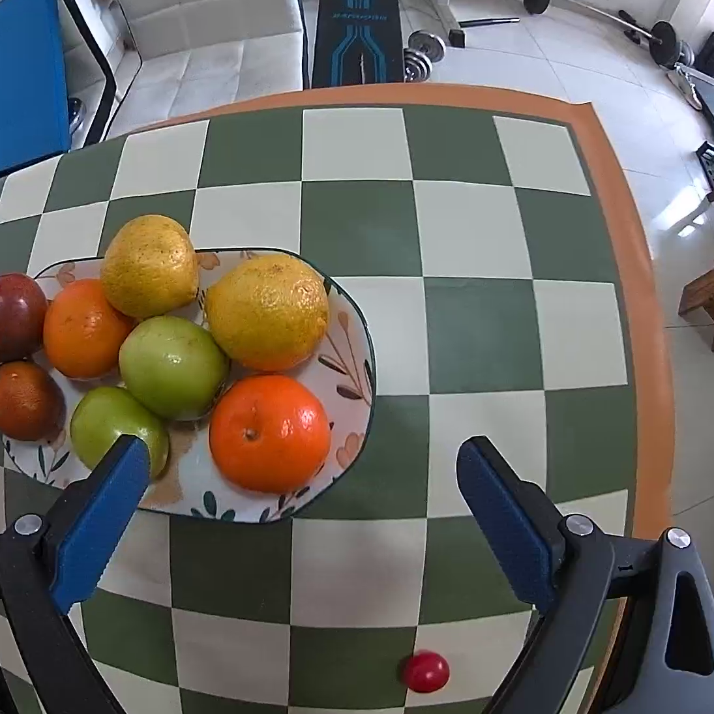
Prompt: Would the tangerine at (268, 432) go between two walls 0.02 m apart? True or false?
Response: False

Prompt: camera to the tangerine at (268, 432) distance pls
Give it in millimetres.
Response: Approx. 180 mm

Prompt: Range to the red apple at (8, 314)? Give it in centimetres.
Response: Approx. 20.2 cm

